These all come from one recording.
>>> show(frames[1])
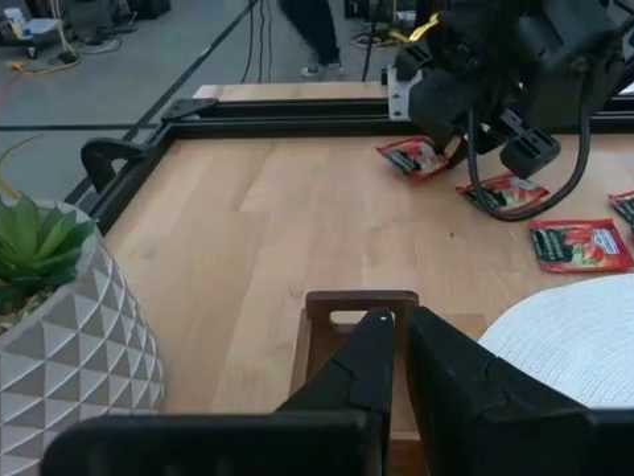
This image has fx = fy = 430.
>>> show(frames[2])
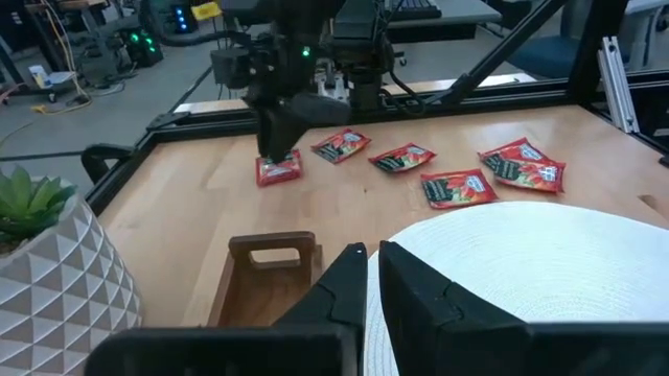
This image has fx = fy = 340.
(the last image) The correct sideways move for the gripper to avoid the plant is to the right.
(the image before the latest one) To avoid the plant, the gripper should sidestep right.
